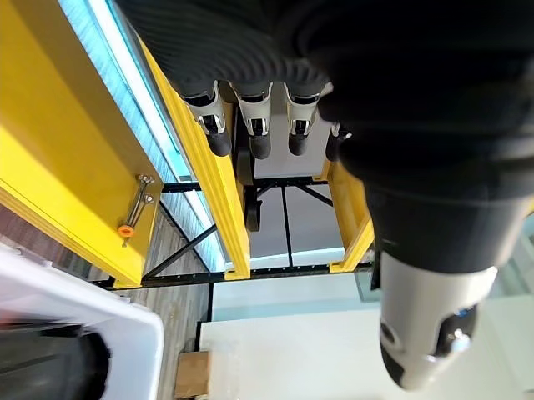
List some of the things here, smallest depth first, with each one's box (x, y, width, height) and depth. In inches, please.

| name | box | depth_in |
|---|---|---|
| black plastic object | [206, 130, 26, 27] | 6.6 |
| black plastic object | [289, 134, 18, 22] | 6.9 |
| black plastic object | [249, 133, 22, 26] | 7.1 |
| black plastic object | [0, 321, 110, 79] | 11.2 |
| white plastic bin | [0, 246, 164, 154] | 15.7 |
| yellow metal shelf | [142, 45, 108, 235] | 18.2 |
| yellow metal shelf | [0, 1, 158, 286] | 23.5 |
| metal tool with orange tip | [118, 174, 36, 74] | 30.4 |
| yellow metal shelf | [321, 162, 53, 110] | 33.3 |
| cardboard box | [174, 352, 35, 47] | 62.2 |

